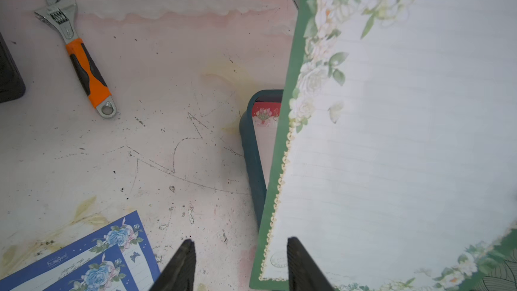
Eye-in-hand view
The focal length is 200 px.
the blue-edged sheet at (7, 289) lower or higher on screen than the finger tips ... Lower
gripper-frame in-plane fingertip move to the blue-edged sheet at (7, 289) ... 24.1 cm to the left, 13.8 cm down
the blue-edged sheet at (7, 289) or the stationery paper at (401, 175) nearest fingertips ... The stationery paper
